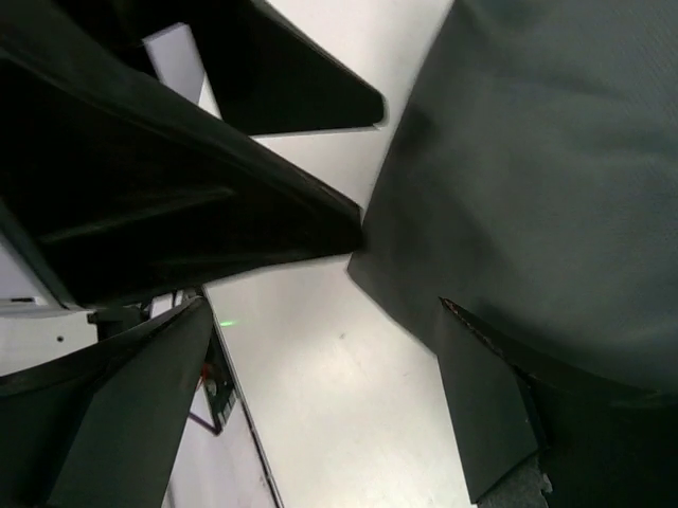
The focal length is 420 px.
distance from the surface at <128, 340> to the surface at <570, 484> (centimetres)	9.6
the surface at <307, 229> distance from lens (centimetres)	10.7
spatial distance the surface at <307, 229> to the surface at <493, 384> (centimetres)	5.8
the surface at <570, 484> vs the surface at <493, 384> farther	surface at <493, 384>
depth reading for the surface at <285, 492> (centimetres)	39.8
